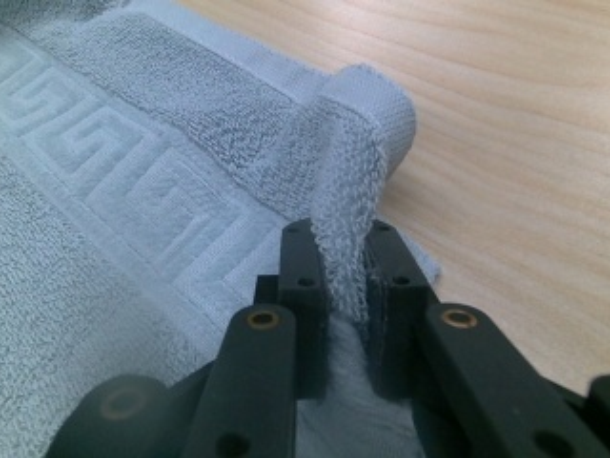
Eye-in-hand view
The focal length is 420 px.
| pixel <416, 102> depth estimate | 146 millimetres |
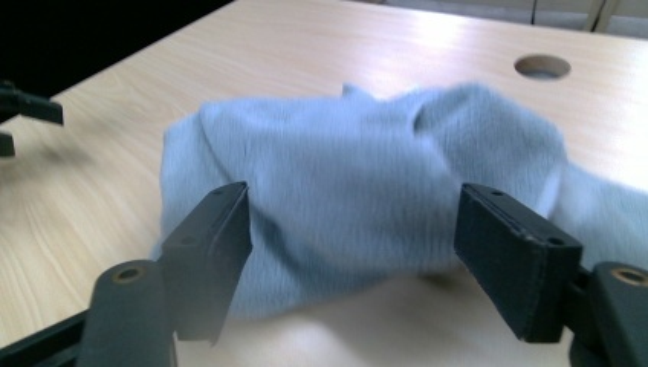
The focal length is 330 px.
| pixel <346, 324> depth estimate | 197 millimetres |
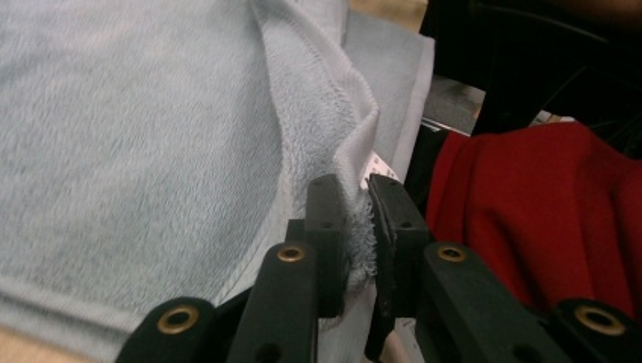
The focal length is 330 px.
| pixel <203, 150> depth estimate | 181 millimetres |
